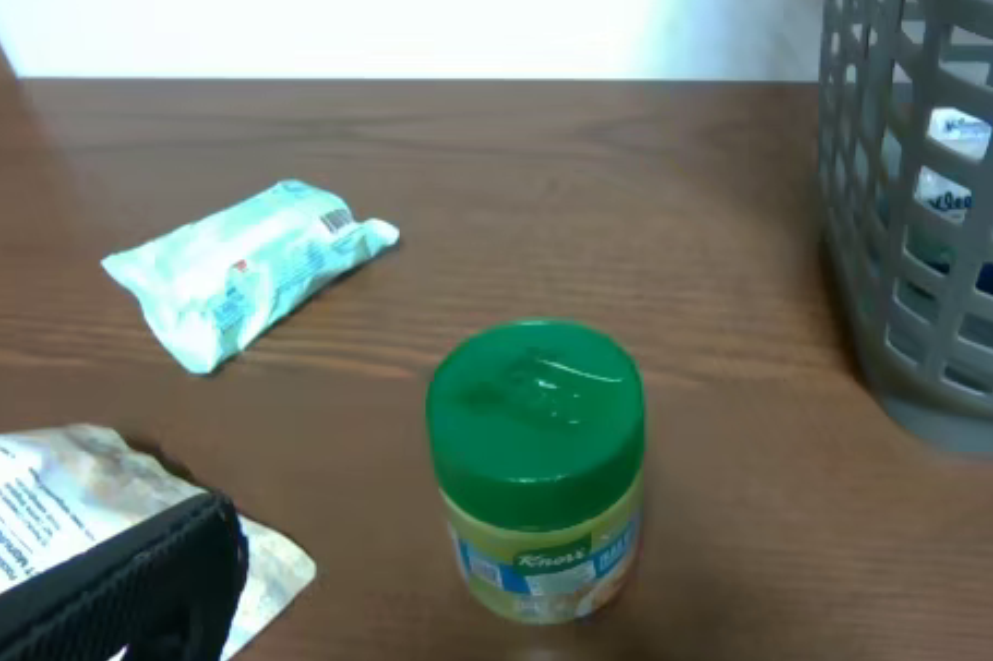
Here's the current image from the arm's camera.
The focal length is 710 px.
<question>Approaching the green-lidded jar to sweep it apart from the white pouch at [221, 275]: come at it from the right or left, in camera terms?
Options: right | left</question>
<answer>left</answer>
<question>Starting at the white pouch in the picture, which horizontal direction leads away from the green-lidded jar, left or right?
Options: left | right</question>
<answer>left</answer>
